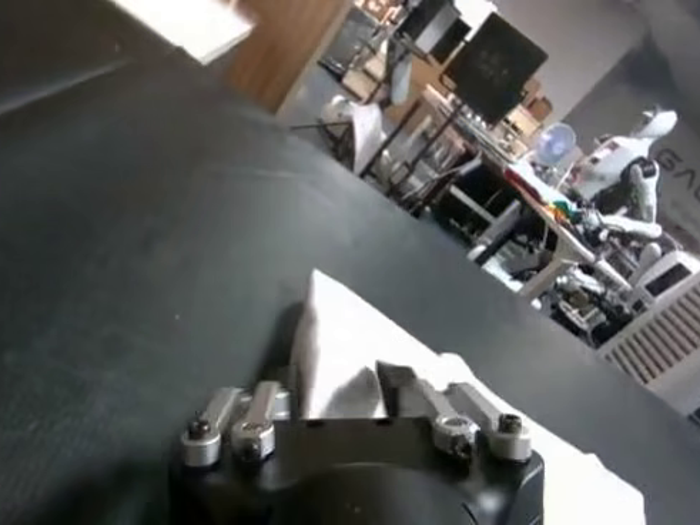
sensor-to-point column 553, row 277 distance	1.83 meters.
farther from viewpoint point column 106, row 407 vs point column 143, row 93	Point column 143, row 93.
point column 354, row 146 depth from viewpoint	3.18 meters.
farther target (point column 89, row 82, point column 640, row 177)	Point column 640, row 177.
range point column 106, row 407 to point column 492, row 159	2.21 meters.
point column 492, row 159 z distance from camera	2.18 meters.
